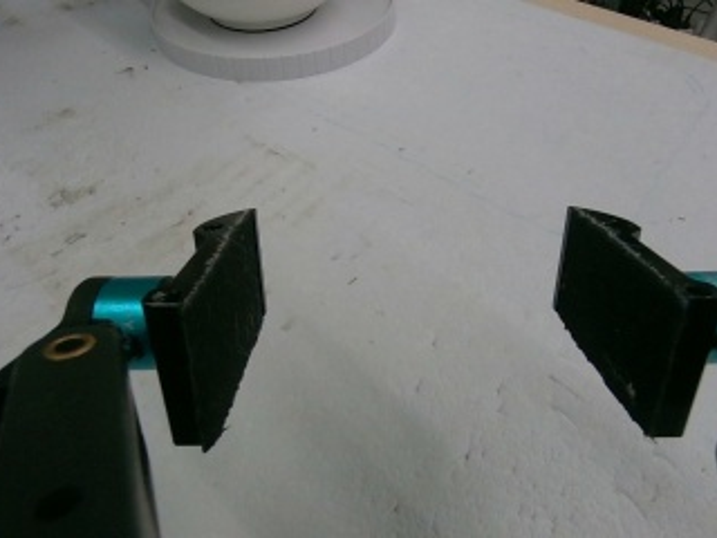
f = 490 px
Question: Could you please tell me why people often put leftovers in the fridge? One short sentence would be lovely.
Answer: The cold slows the growth of bacteria, so the food keeps longer.

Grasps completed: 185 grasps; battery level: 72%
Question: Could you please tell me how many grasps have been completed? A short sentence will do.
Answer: 185 grasps have been completed.

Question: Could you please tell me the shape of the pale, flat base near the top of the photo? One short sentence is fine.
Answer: The pale base is round, like a flat disc.

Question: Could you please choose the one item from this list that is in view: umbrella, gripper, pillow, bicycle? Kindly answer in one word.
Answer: Gripper

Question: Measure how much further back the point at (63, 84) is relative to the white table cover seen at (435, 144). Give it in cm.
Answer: 4.8 cm

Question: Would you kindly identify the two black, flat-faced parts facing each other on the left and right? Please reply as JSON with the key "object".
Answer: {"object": "gripper fingers"}

